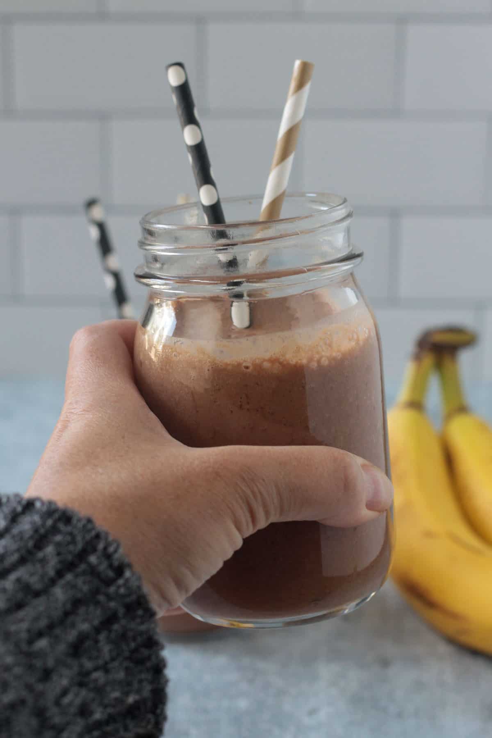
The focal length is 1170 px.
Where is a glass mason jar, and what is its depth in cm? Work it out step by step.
Position in the image: (267, 385)
Opposite edges: (235, 199), (312, 618)
Apparent size = sqrt((312 - 235)**2 + (618 - 199)**2) = 426 px
Real size ~ 13.6 cm
Distance = focal length * real size / apparent size = 1170 * 13.6 / 426 = 37.4 cm
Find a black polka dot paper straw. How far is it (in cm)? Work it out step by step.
Position in the image: (203, 174)
Opposite edges: (172, 63), (243, 327)
Apparent size = sqrt((243 - 172)**2 + (327 - 63)**2) = 273 px
Real size ~ 8.7 cm
Distance = focal length * real size / apparent size = 1170 * 8.7 / 273 = 37.3 cm
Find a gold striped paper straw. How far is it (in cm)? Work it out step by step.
Position in the image: (286, 140)
Opposite edges: (268, 220), (305, 62)
Apparent size = sqrt((305 - 268)**2 + (220 - 62)**2) = 162 px
Real size ~ 5.1 cm
Distance = focal length * real size / apparent size = 1170 * 5.1 / 162 = 36.8 cm
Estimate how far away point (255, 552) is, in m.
0.376
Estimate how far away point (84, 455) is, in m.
0.348
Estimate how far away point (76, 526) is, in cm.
32.0
